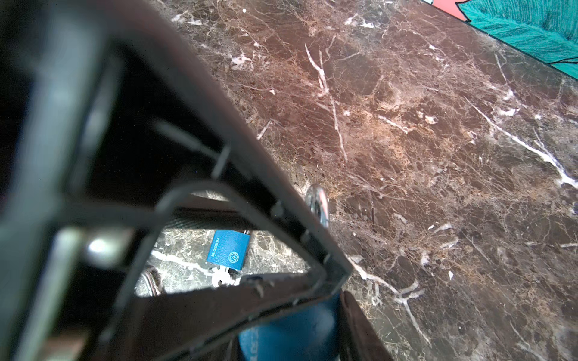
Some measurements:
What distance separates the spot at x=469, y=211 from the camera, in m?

0.236 m

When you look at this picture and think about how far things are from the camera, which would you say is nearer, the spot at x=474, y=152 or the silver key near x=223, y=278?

the silver key near x=223, y=278

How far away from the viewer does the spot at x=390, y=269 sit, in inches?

8.7 in

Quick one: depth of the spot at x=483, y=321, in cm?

21.0 cm

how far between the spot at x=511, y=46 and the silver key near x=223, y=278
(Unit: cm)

49.1 cm

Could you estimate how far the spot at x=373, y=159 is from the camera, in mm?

249 mm

